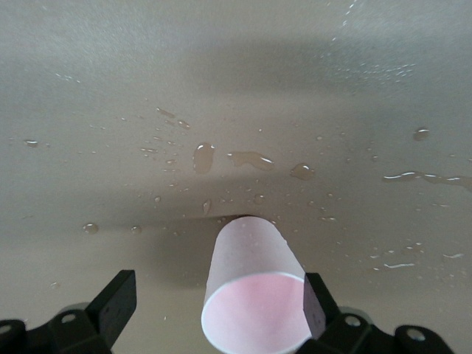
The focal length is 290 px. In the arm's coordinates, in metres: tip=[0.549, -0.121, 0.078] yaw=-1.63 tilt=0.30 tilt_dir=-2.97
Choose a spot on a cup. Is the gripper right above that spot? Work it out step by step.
Cup: at (253, 315)
Where the gripper would land: (220, 277)
Gap right in the image ≈ 0.022 m
Gap up in the image ≈ -0.042 m
Image right, in the arm's axes = (cos(yaw), sin(yaw)) = (cos(-1.63), sin(-1.63)) = (-0.059, -0.998)
Image up, in the arm's axes = (-sin(yaw), cos(yaw)) = (0.998, -0.059)
Move = gap right × image right + gap up × image up = 0.022 × (-0.059, -0.998) + (-0.042) × (0.998, -0.059) = (-0.043, -0.019) m
Goal = tip + move = (0.549, -0.121) + (-0.043, -0.019) = (0.506, -0.140) m
Distance to move = √((-0.043)² + (-0.019)²) = 0.047 m
Lined up (within 0.02 m)? 0.047 ≥ 0.02, so no
